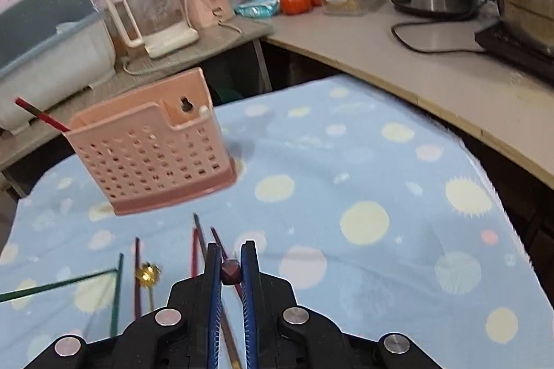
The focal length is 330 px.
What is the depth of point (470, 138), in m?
0.357
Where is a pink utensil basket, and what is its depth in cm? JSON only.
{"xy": [152, 146], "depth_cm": 37.8}
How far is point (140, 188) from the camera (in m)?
0.417
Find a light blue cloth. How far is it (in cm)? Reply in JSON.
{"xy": [359, 201], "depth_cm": 34.0}
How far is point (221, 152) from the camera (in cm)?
40.2
